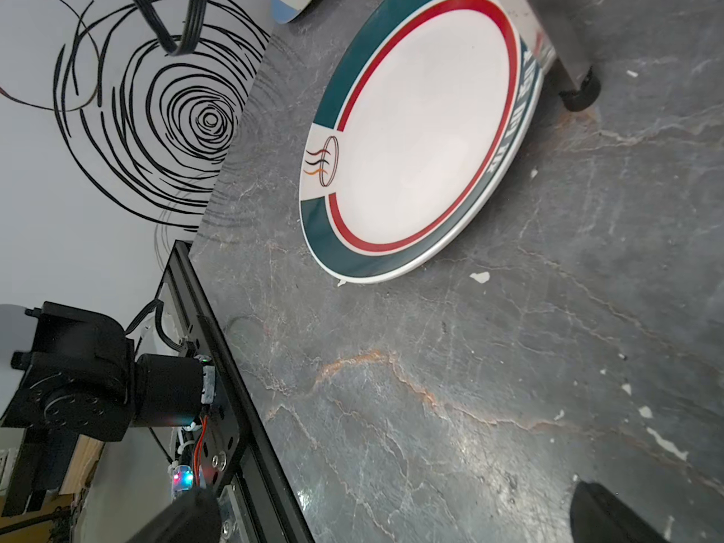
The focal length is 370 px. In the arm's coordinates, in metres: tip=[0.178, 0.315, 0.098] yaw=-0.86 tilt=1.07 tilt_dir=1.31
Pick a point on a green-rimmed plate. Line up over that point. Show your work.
Green-rimmed plate: at (433, 87)
Spot straight below the gripper: (544, 474)
Gap right in the picture ≈ -0.036 m
Gap up in the picture ≈ 0.209 m
Picture right, in the arm's axes = (cos(yaw), sin(yaw)) = (cos(-0.86), sin(-0.86)) = (0.652, -0.758)
Picture up, in the arm's axes = (-sin(yaw), cos(yaw)) = (0.758, 0.652)
Move = gap right × picture right + gap up × picture up = -0.036 × (0.652, -0.758) + 0.209 × (0.758, 0.652) = (0.135, 0.164) m
New position = tip + move = (0.178, 0.315) + (0.135, 0.164) = (0.313, 0.479) m
Distance to move = √(0.135² + 0.164²) = 0.212 m
Lined up already (within 0.02 m)? 0.212 ≥ 0.02, so no
